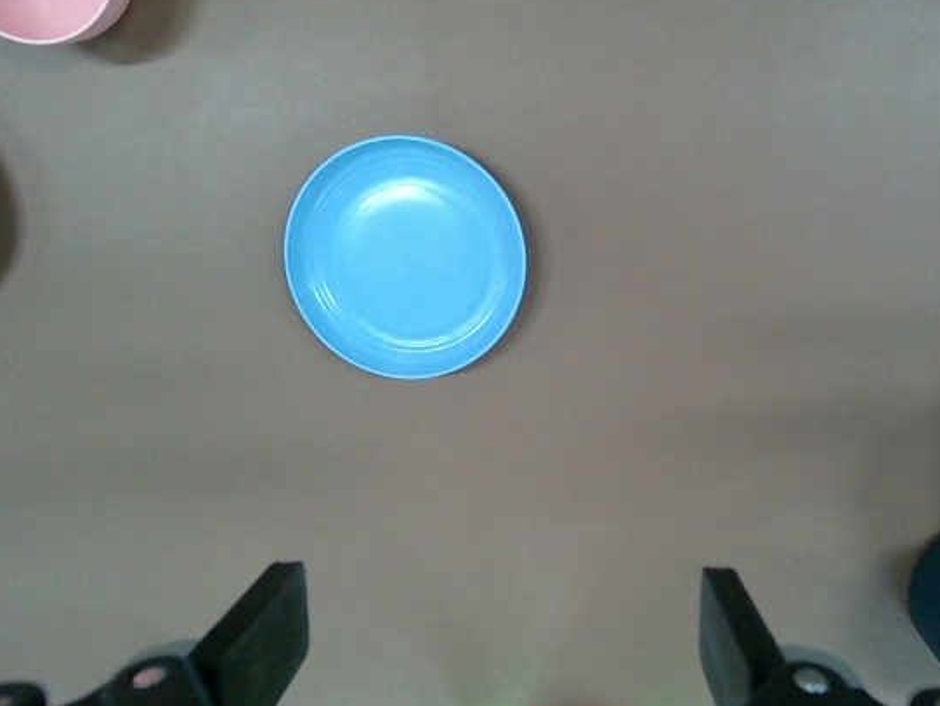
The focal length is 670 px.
The approach-axis offset between the TCP and the blue plate seen at (406, 255) is 16.4 inches.
Looking through the wrist camera, the vertical separation between the gripper's forward line and the blue plate seen at (406, 255) is 3.3 inches up.
The lateral move that lines the hand up with the blue plate seen at (406, 255) is 4.3 inches to the left.
